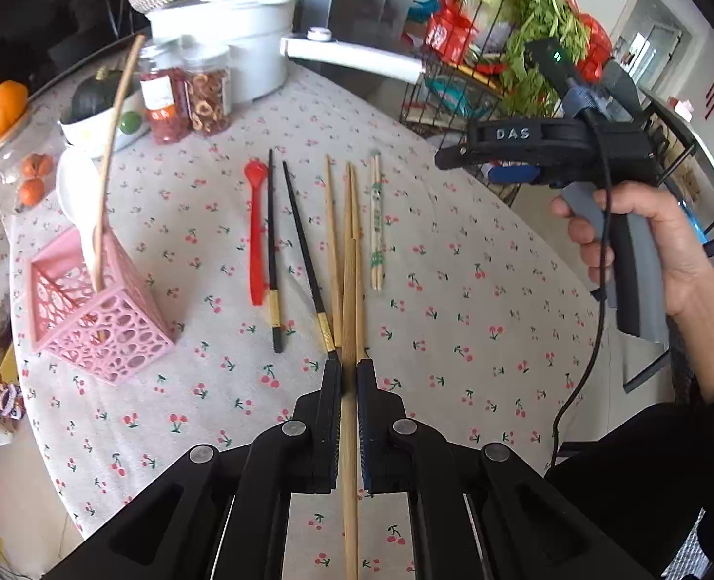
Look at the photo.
**how far is the surface at (274, 304) from the surface at (560, 341) in real life
Use m.**
0.293 m

**How far back from the lens is the surface at (168, 320) in m?**
0.213 m

**At which pixel can you see a desk, and how far away, in m?**
(481, 305), 0.274 m

